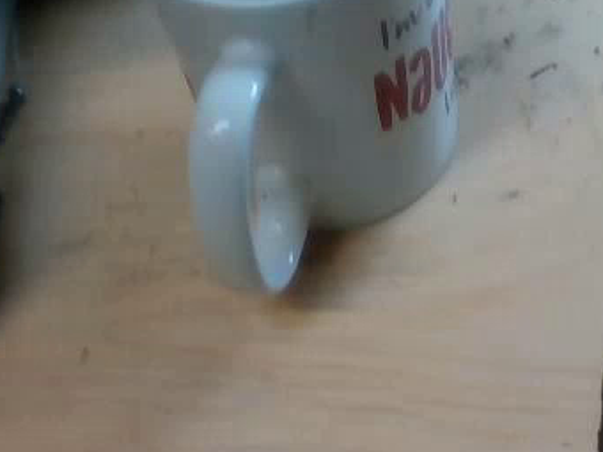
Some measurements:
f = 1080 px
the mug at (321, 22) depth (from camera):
0.271 m
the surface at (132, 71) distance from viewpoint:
0.403 m
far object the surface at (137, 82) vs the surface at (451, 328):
the surface at (137, 82)
